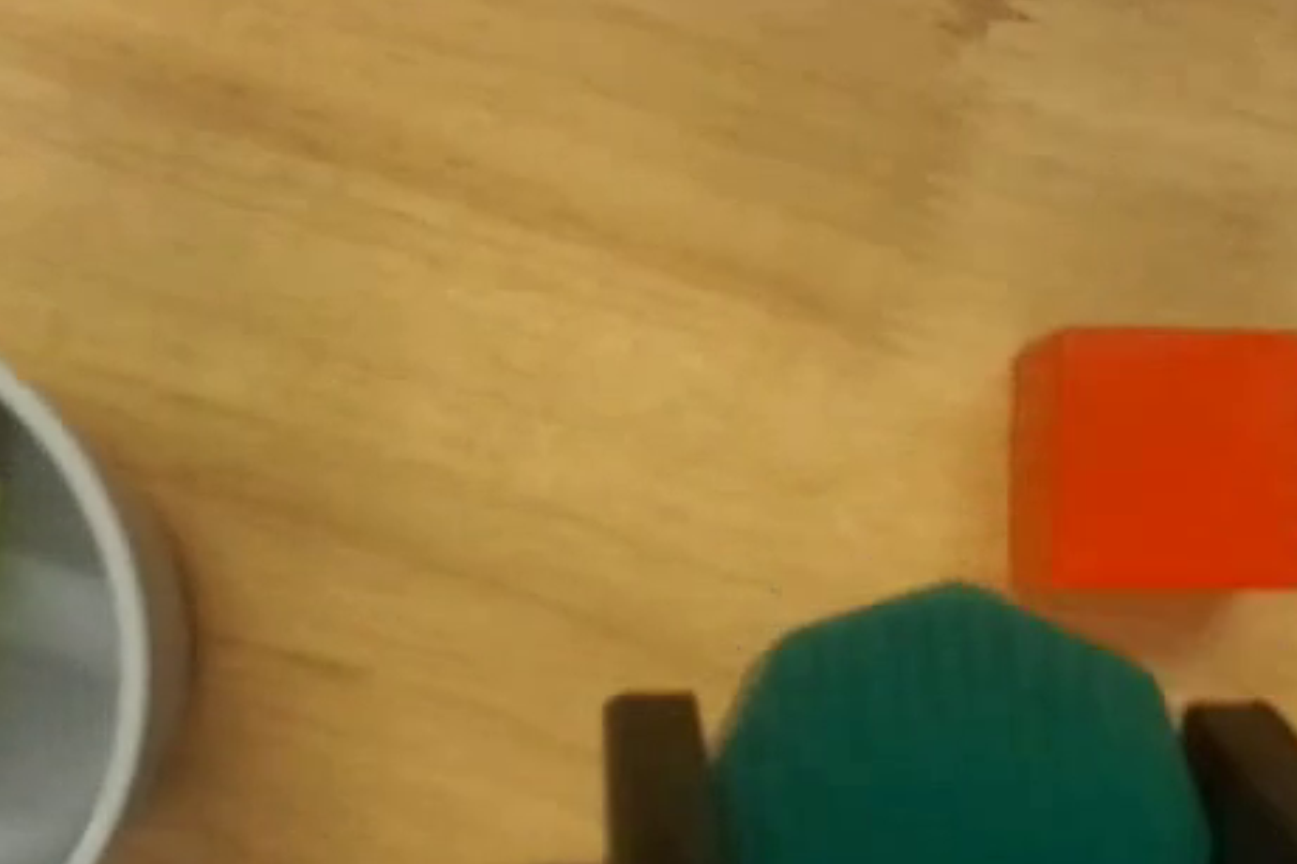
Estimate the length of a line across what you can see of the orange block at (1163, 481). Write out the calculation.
True span ≈ 3.2 cm
Edge pixels: (1163, 330), (1163, 589)
Span in the image = 589 - 330 = 259 px
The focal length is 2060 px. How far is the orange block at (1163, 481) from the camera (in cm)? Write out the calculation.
Distance from the camera = focal length × true span / span in the image = 2060 × 3.2 / 259 = 25.5 cm
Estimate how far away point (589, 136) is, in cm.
28.4
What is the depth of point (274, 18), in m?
0.284
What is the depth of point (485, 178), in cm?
28.5
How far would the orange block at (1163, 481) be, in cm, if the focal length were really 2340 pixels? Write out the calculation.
Distance from the camera = focal length × true span / span in the image = 2340 × 3.2 / 259 = 28.9 cm
